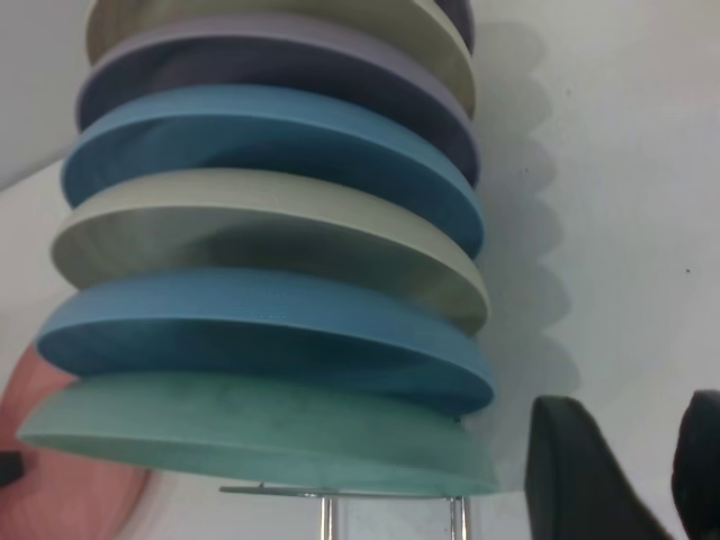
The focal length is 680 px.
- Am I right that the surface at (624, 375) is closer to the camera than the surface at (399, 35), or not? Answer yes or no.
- No.
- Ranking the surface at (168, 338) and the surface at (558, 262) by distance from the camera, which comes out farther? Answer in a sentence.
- Seen from the camera, of the surface at (168, 338) and the surface at (558, 262) the further one is the surface at (558, 262).
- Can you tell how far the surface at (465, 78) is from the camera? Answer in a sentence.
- The surface at (465, 78) lies at roughly 30.9 cm from the camera.
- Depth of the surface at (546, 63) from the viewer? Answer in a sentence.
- In camera coordinates, the surface at (546, 63) has a depth of 39.8 cm.
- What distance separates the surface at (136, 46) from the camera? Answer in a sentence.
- Looking through the camera, the surface at (136, 46) is about 26.3 cm away.
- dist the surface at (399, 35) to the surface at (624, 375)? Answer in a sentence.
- Measured in 3D, the distance from the surface at (399, 35) to the surface at (624, 375) is 18.8 cm.
